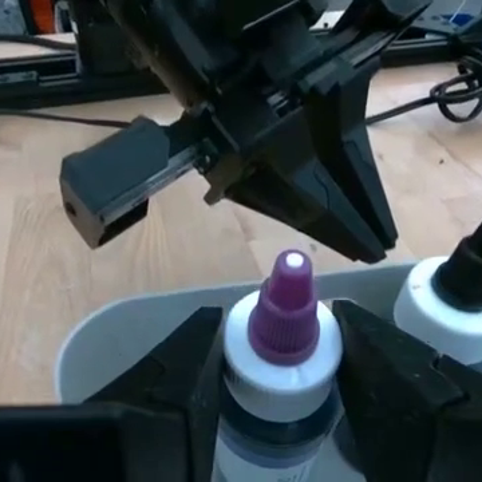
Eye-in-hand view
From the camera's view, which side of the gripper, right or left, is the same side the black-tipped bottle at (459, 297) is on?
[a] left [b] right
b
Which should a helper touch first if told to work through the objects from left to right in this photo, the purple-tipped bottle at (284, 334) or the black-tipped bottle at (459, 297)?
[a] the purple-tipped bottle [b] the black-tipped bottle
a
